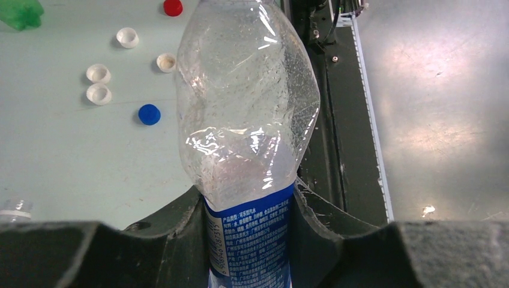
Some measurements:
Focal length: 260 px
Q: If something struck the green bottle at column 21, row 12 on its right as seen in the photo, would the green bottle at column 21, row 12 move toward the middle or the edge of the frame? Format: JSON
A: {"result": "the edge"}
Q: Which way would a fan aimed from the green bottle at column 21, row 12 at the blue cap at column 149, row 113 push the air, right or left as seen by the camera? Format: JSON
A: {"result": "right"}
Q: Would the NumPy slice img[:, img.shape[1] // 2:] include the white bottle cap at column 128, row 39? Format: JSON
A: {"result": "no"}
